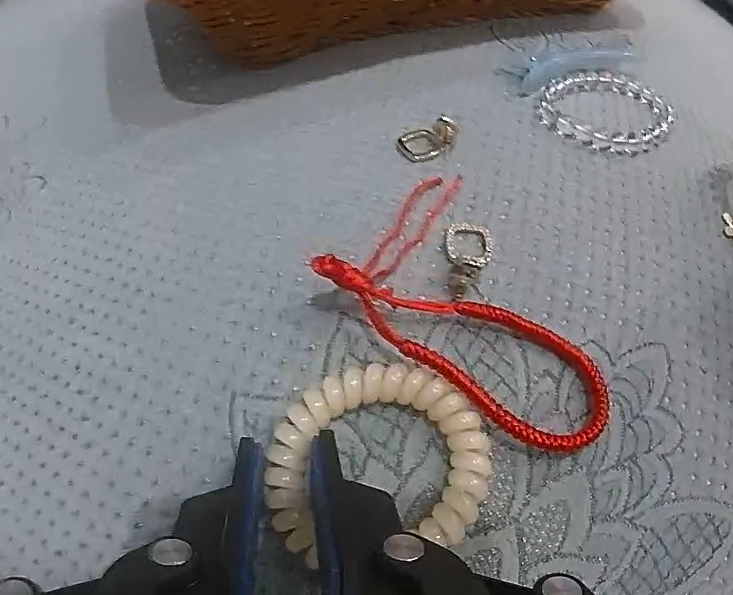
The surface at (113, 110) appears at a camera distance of 21.7 cm.
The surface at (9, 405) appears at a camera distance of 13.4 cm.
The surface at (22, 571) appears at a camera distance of 10.6 cm.
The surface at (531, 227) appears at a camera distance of 16.3 cm.
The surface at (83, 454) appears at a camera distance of 12.5 cm.
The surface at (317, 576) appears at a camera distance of 10.9 cm.
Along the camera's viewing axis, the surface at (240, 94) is 21.1 cm out.
